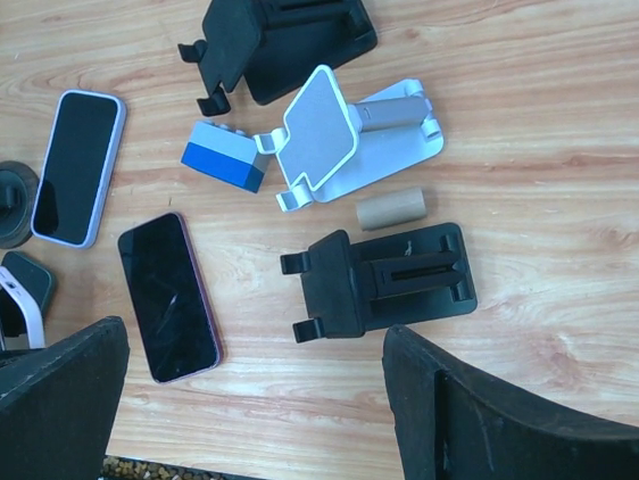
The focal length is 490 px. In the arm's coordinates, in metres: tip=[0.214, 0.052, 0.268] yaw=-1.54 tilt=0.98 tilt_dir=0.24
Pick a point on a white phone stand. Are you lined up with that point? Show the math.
White phone stand: at (342, 145)
Where the gripper would land if lowered straight down: (346, 317)
Error right in the picture: about 0.000 m
Error up in the picture: about 0.111 m
Picture right, in the arm's axes = (cos(yaw), sin(yaw)) = (cos(-1.54), sin(-1.54)) = (0.031, -1.000)
Picture up, in the arm's axes = (-sin(yaw), cos(yaw)) = (1.000, 0.031)
Move = error right * picture right + error up * picture up = 0.000 * (0.031, -1.000) + 0.111 * (1.000, 0.031) = (0.111, 0.003) m
Goal = tip + move = (0.214, 0.052) + (0.111, 0.003) = (0.325, 0.055) m
Distance to move = sqrt(0.111^2 + 0.003^2) = 0.111 m
Lined up (within 0.02 m)? 0.111 >= 0.02, so no
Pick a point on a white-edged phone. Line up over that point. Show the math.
White-edged phone: at (14, 304)
Where the gripper would land if lowered straight down: (346, 317)
Error right in the picture: about -0.282 m
Error up in the picture: about 0.012 m
Picture right, in the arm's axes = (cos(yaw), sin(yaw)) = (cos(-1.54), sin(-1.54)) = (0.031, -1.000)
Picture up, in the arm's axes = (-sin(yaw), cos(yaw)) = (1.000, 0.031)
Move = error right * picture right + error up * picture up = -0.282 * (0.031, -1.000) + 0.012 * (1.000, 0.031) = (0.003, 0.282) m
Goal = tip + move = (0.214, 0.052) + (0.003, 0.282) = (0.217, 0.334) m
Distance to move = sqrt(0.003^2 + 0.282^2) = 0.282 m
Already lined up (within 0.02 m)? 0.282 >= 0.02, so no
